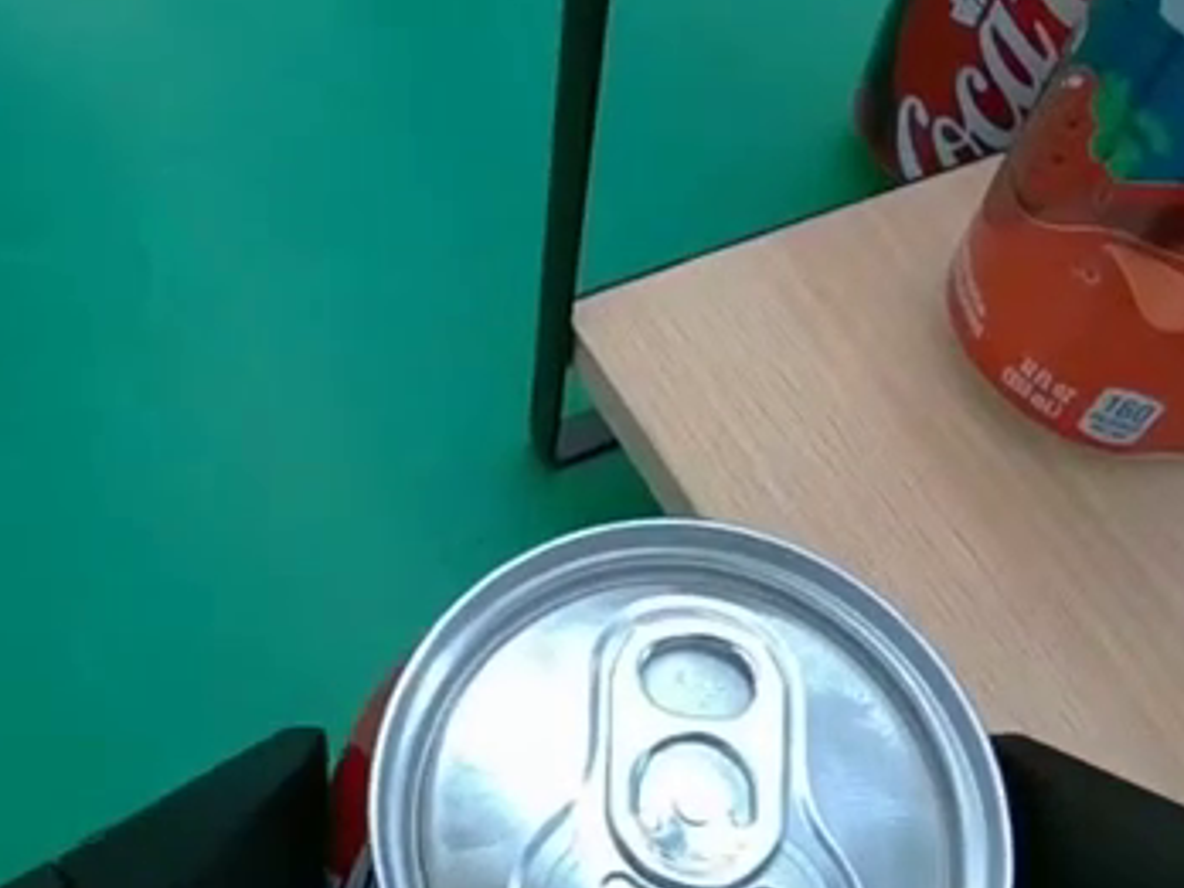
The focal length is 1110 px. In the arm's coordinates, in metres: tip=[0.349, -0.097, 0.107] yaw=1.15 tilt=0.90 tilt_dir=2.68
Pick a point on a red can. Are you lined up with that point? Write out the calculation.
Red can: pixel (671, 825)
Where the gripper would land, going straight down: (663, 776)
Error right in the picture ~ -0.003 m
Error up in the picture ~ -0.013 m
Picture right, in the arm's axes = (cos(yaw), sin(yaw)) = (cos(1.15), sin(1.15)) = (0.408, 0.913)
Picture up, in the arm's axes = (-sin(yaw), cos(yaw)) = (-0.913, 0.408)
Move = error right * picture right + error up * picture up = -0.003 * (0.408, 0.913) + (-0.013) * (-0.913, 0.408) = (0.011, -0.008) m
Target = tip + move = (0.349, -0.097) + (0.011, -0.008) = (0.360, -0.105) m
Distance to move = sqrt(0.011**2 + (-0.008)**2) = 0.014 m
Lined up (within 0.02 m)? 0.014 < 0.02, so yes
